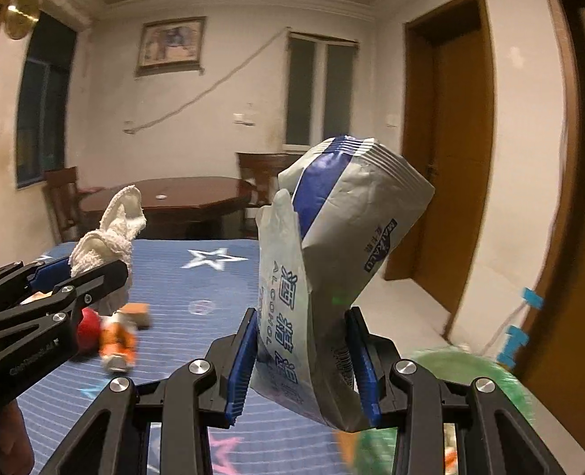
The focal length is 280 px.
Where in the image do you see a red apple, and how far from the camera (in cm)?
(89, 329), 29.6 cm

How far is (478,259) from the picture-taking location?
120.4 centimetres

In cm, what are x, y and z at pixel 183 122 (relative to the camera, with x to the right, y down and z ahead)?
(-92.9, -97.7, 207.0)

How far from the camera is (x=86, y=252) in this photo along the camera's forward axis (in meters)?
0.148

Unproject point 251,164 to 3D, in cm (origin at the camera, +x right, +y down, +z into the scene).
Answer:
(-34.2, -60.7, 220.4)

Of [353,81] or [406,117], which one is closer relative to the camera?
[406,117]

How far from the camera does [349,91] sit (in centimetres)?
228.0

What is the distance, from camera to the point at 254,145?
2253mm

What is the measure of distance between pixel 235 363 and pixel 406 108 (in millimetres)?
2152

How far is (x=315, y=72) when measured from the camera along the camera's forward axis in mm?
2179

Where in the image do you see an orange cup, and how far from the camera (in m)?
(120,342), 0.307 m

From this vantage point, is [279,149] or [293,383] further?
[279,149]

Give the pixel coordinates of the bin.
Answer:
(460, 378)

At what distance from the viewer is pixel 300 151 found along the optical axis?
2395 mm

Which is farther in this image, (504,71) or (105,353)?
(504,71)

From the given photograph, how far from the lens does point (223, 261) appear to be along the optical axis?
64.6 centimetres

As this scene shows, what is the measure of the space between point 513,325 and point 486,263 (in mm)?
354

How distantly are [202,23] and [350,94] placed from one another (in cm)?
153.1

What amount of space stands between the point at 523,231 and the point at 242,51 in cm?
239.7

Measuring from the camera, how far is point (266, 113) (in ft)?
7.152
